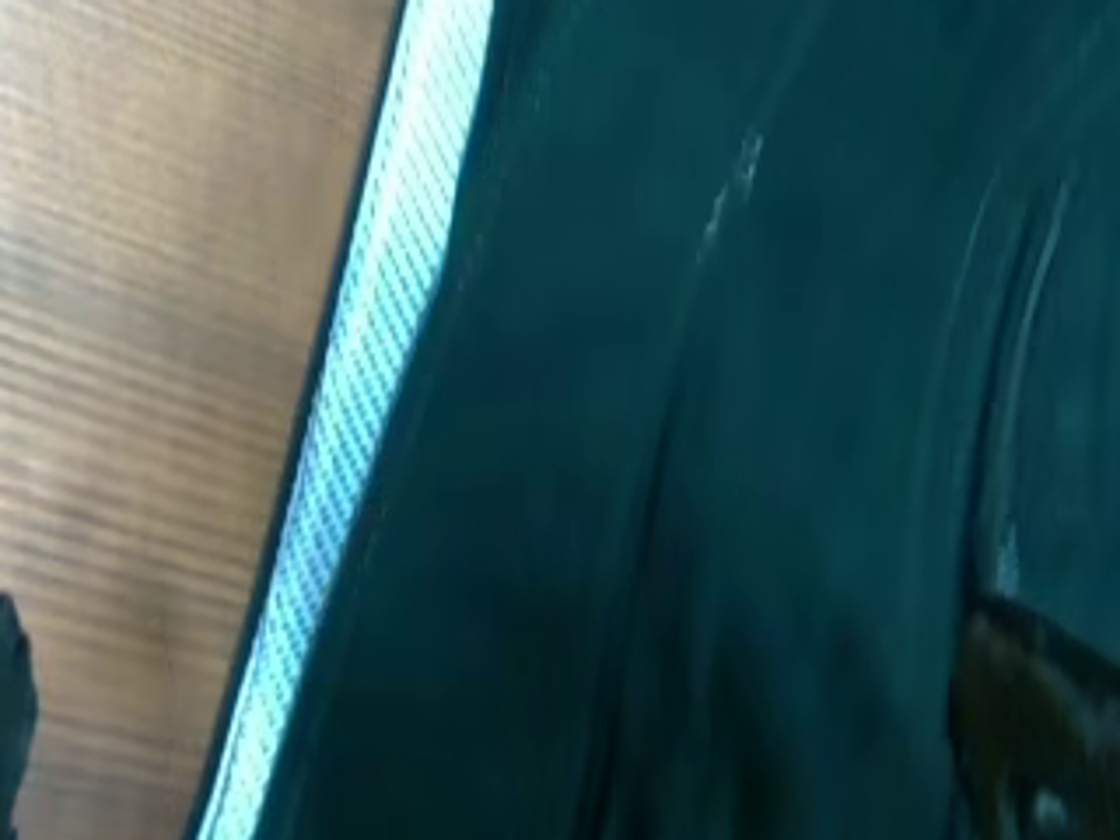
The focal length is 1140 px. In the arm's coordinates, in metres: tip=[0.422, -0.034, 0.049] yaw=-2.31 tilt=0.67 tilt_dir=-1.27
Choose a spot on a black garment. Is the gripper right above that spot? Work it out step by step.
Black garment: at (1034, 260)
Going straight down, the gripper lands at: (323, 550)
Offset right in the image: about 0.128 m
Offset up in the image: about 0.045 m
Image right, in the arm's axes = (cos(yaw), sin(yaw)) = (cos(-2.31), sin(-2.31)) = (-0.674, -0.739)
Image up, in the arm's axes = (-sin(yaw), cos(yaw)) = (0.739, -0.674)
Move = offset right * image right + offset up * image up = 0.128 * (-0.674, -0.739) + 0.045 * (0.739, -0.674) = (-0.053, -0.125) m
Target = tip + move = (0.422, -0.034) + (-0.053, -0.125) = (0.369, -0.159) m
Length of the move = sqrt((-0.053)^2 + (-0.125)^2) = 0.136 m
Lined up (within 0.02 m)? 0.136 >= 0.02, so no
